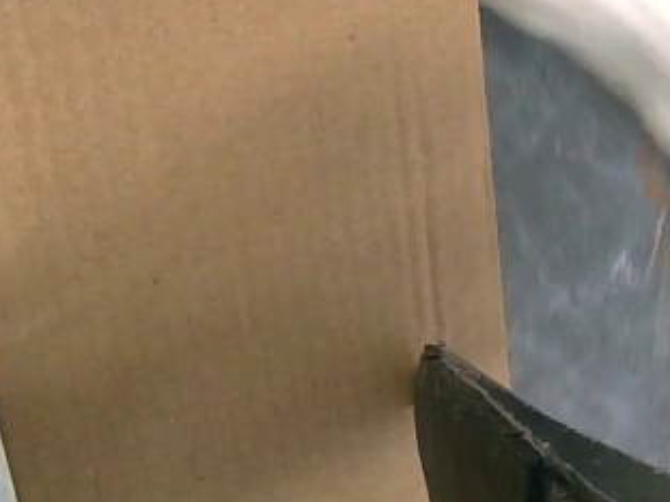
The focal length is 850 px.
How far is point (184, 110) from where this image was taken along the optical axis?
0.125m

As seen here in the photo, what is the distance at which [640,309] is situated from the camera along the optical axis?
218 millimetres

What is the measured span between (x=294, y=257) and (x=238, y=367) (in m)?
0.020

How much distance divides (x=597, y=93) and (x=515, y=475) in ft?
0.406

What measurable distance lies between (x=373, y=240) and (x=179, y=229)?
0.111 ft

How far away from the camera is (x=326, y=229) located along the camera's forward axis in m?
0.139

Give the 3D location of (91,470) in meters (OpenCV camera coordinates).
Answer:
(-0.038, 0.035, 0.128)

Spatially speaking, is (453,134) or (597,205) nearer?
(453,134)

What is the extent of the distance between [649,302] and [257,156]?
126mm

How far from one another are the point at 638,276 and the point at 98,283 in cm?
14.2

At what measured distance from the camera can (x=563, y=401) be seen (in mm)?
218

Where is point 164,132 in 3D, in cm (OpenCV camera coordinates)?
(-2.6, -1.8, 12.5)

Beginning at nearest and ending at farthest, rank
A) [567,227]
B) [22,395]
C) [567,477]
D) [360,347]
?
[567,477]
[22,395]
[360,347]
[567,227]

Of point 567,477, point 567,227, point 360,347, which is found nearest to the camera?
point 567,477

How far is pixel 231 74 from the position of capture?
12.8 cm

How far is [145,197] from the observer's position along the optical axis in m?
0.125

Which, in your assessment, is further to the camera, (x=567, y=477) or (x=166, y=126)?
(x=166, y=126)

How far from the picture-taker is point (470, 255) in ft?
0.503

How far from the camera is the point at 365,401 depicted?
0.486ft

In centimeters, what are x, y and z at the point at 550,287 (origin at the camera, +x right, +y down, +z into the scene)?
(5.1, 0.9, 21.1)

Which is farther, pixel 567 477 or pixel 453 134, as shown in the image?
pixel 453 134

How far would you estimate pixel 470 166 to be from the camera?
150 mm

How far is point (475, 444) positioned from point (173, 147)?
0.061 meters
